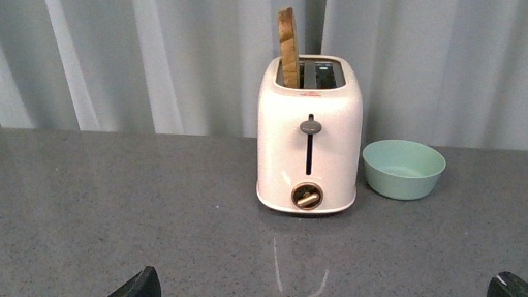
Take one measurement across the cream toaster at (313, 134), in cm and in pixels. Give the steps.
True size ≈ 12.5 cm
Edge pixels: (257, 133), (359, 135)
Size in the image = √((359 − 257)² + (135 − 133)²) = 102 px
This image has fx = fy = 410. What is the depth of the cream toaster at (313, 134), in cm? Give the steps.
Distance = focal length × true size ÷ size in the image = 410 × 12.5 ÷ 102 = 50.2 cm
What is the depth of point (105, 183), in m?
0.635
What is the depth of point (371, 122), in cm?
77.3
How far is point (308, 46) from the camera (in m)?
0.685
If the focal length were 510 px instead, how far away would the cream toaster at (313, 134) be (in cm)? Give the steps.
Distance = focal length × true size ÷ size in the image = 510 × 12.5 ÷ 102 = 62.5 cm
